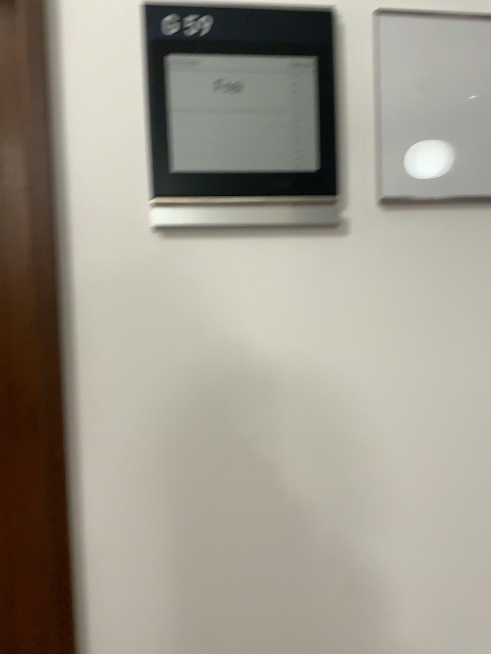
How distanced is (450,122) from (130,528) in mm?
594

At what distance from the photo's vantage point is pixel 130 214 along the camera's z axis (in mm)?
598

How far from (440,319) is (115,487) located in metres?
0.42

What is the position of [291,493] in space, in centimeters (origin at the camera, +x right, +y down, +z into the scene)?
(5, 20, 64)

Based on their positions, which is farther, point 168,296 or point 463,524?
point 463,524

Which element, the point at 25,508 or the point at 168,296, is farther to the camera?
the point at 25,508

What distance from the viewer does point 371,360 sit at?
0.64 metres

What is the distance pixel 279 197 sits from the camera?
61 centimetres

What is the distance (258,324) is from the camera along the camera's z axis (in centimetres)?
62

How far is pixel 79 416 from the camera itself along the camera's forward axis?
23.7 inches

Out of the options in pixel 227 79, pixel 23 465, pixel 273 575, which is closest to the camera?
pixel 227 79

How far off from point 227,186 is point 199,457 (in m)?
0.31

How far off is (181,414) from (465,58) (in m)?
0.53

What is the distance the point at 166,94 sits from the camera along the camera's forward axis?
59 cm

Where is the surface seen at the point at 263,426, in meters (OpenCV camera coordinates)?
(0.02, 0.12, 0.63)

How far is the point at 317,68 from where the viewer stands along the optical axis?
1.98 feet

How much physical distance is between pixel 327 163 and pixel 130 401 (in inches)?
13.6

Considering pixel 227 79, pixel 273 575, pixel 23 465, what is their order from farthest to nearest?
1. pixel 23 465
2. pixel 273 575
3. pixel 227 79

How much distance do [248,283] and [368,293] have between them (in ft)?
0.47

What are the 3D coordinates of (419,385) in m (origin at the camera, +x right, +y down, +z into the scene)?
(0.21, 0.08, 0.65)

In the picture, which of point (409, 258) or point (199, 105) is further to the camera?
point (409, 258)

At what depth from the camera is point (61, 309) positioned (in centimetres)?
58

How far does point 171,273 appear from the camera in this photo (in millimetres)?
606
